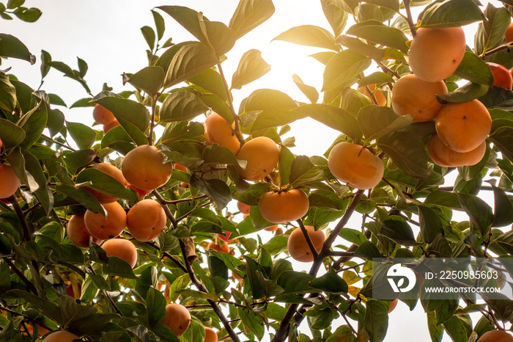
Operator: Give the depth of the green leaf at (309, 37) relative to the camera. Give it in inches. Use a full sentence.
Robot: The range from the camera to the green leaf at (309, 37) is 29.6 in.
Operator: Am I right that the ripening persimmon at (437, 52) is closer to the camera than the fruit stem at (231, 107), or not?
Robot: Yes.
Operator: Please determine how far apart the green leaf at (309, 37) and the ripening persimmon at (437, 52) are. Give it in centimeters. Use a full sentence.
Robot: Measured point to point, the green leaf at (309, 37) and the ripening persimmon at (437, 52) are 19.1 cm apart.
